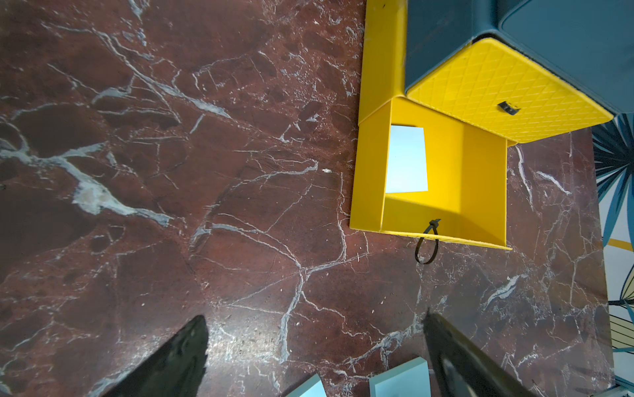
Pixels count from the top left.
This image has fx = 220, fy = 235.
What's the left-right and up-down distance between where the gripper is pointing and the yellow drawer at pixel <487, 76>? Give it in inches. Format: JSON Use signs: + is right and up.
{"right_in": 5.1, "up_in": 3.5}

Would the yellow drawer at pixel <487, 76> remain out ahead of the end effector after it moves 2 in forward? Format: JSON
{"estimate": true}

